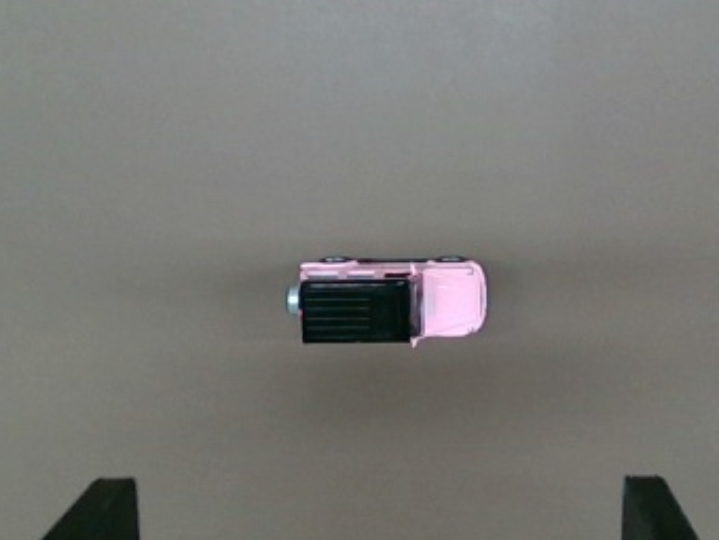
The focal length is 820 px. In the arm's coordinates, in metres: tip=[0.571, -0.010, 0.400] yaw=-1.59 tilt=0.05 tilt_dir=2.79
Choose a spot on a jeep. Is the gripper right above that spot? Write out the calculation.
Jeep: at (390, 303)
Spot straight below the gripper: (429, 191)
Offset right in the image ≈ -0.025 m
Offset up in the image ≈ -0.064 m
Image right, in the arm's axes = (cos(yaw), sin(yaw)) = (cos(-1.59), sin(-1.59)) = (-0.019, -1.000)
Image up, in the arm's axes = (-sin(yaw), cos(yaw)) = (1.000, -0.019)
Move = offset right × image right + offset up × image up = -0.025 × (-0.019, -1.000) + (-0.064) × (1.000, -0.019) = (-0.064, 0.026) m
Target = tip + move = (0.571, -0.010) + (-0.064, 0.026) = (0.507, 0.016) m
Distance to move = √((-0.064)² + 0.026²) = 0.069 m
Lined up (within 0.02 m)? 0.069 ≥ 0.02, so no
